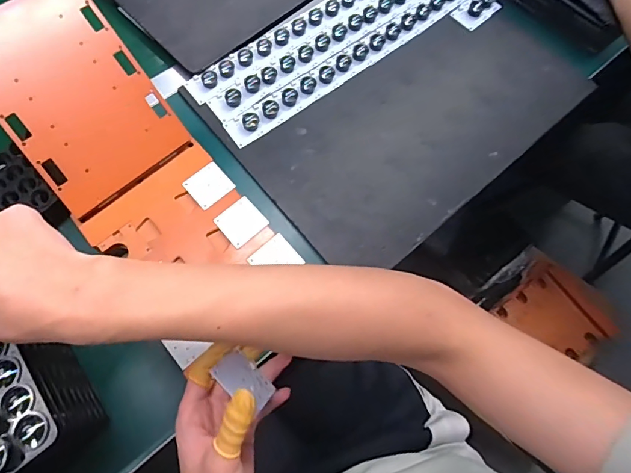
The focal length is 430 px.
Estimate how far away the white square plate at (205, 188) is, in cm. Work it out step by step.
Endpoints: (192, 198), (225, 173)
Physical size: about 4.9 cm
Size in the image = sqrt((225 - 192)^2 + (198 - 173)^2) = 41 px
Depth = focal length * physical size / size in the image = 430 * 4.9 / 41 = 51.4 cm
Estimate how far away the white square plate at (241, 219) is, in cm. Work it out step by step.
Endpoints: (223, 235), (257, 208)
Physical size: about 4.9 cm
Size in the image = sqrt((257 - 223)^2 + (235 - 208)^2) = 43 px
Depth = focal length * physical size / size in the image = 430 * 4.9 / 43 = 49.0 cm
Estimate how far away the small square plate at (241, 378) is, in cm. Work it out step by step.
Endpoints: (221, 358), (268, 402)
Physical size: about 5.1 cm
Size in the image = sqrt((268 - 221)^2 + (402 - 358)^2) = 64 px
Depth = focal length * physical size / size in the image = 430 * 5.1 / 64 = 34.3 cm
